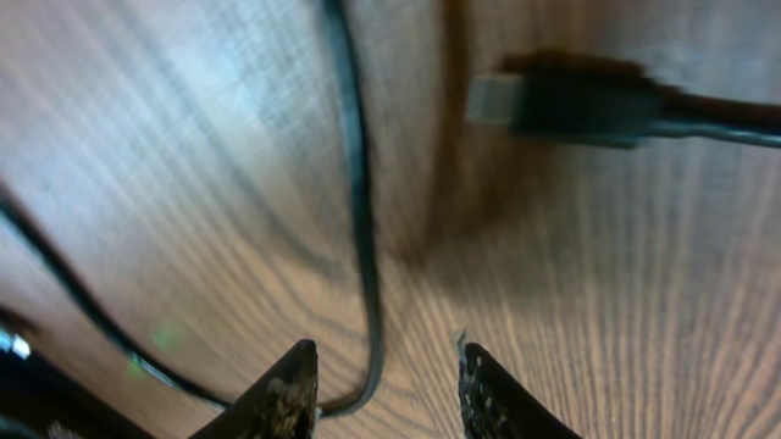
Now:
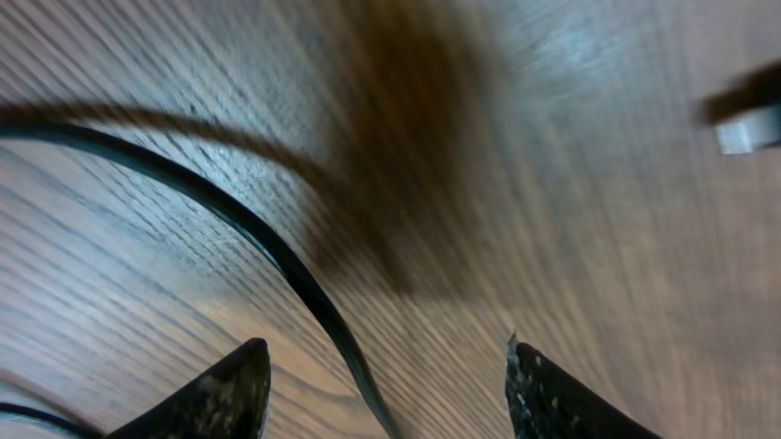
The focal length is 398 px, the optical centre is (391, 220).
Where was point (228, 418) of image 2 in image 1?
on the gripper
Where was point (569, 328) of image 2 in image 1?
[660, 235]
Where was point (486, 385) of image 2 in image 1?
[508, 296]
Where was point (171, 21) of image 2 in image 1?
out of view
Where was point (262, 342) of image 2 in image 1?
on the gripper
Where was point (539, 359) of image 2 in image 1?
on the gripper
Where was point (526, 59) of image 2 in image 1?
out of view
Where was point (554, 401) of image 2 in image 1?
on the gripper
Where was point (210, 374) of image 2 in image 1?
on the gripper
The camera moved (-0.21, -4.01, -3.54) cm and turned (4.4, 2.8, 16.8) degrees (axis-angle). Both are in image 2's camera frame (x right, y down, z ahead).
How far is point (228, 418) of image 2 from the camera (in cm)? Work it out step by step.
Match in image 1: it moves with the camera, so can't triangulate
Depth ≈ 7.5 cm
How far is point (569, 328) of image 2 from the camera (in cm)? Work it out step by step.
Match in image 1: (660, 235)
Lens distortion: small
With the camera's turn undone = (660, 235) rotated by (-4.4, -2.8, -16.8) degrees = (630, 191)
Shift in y = 191 - 328 = -137 px
Pixels from centre = 191 - 220 = -29 px
Depth = (focal length · move down - pixels from centre · move ahead) / shift = (398 · (-4.01) - (-29) · (-3.54)) / (-137) = (-1595.98 - 102.66) / (-137) = -1698.64 / (-137) = 12.4 cm
